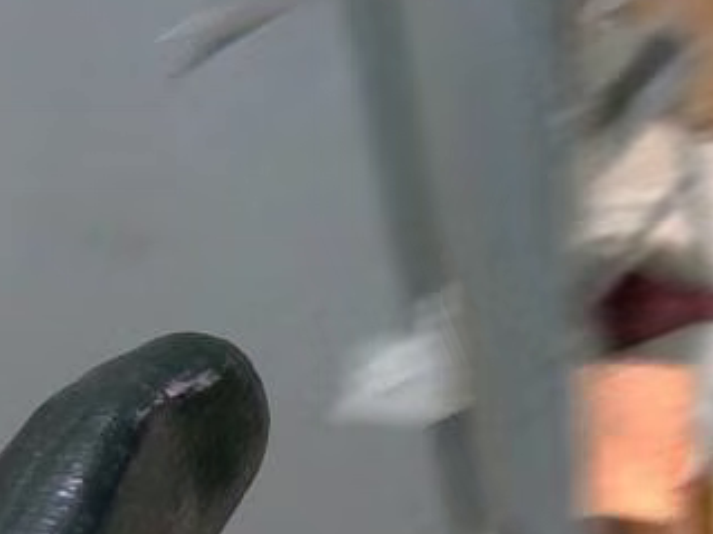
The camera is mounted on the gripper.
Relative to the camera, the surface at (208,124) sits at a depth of twenty-four centimetres.
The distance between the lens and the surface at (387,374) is twenty-seven centimetres.
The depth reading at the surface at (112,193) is twenty-six centimetres.
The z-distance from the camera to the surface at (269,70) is twenty-two centimetres.
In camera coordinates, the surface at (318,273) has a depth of twenty-six centimetres.
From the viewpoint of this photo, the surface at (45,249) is twenty-eight centimetres away.
